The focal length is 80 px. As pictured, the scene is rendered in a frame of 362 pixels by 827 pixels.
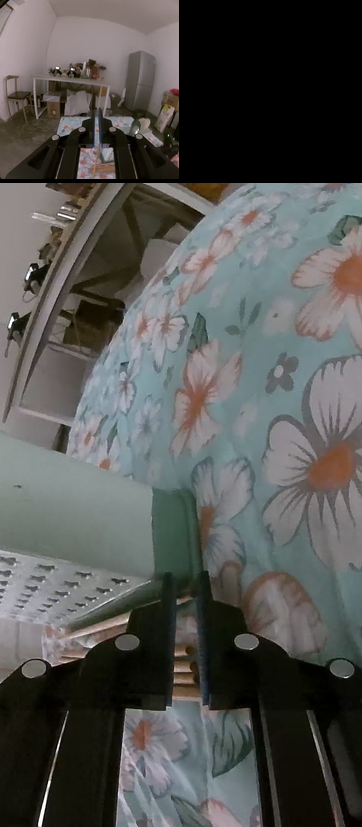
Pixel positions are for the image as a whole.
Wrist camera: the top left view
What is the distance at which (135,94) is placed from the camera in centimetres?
192.1

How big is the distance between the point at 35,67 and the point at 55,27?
4.915ft

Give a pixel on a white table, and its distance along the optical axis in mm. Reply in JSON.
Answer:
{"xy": [70, 80], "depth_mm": 1127}

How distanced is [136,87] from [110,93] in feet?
2.468

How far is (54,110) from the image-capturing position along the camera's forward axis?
1346 mm

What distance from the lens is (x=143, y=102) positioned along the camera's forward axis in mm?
1999

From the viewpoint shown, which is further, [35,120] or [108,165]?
[35,120]

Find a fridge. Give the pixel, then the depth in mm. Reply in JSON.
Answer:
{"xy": [140, 81], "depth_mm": 1869}

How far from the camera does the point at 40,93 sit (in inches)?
85.10

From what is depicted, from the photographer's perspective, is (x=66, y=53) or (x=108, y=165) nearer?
(x=108, y=165)

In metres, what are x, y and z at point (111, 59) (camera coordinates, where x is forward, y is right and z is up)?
(2.312, 0.618, 0.859)

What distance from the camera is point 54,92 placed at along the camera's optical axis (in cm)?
152.0

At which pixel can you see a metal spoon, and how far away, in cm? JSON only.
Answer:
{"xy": [134, 128], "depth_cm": 24.9}

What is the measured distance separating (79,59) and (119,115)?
69.96 inches

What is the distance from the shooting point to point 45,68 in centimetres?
224.2

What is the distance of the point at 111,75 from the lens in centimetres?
237.7

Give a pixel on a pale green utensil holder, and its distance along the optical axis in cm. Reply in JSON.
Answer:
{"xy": [107, 154], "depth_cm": 23.1}

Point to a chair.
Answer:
[18,96]

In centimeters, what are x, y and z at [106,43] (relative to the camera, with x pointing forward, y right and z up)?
(223.5, 48.6, 136.9)

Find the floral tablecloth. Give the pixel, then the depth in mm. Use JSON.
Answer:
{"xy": [70, 123], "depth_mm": 497}

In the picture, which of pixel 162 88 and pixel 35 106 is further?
pixel 162 88

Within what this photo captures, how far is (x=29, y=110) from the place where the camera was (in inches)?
55.50

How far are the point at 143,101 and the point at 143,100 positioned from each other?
0.058 ft
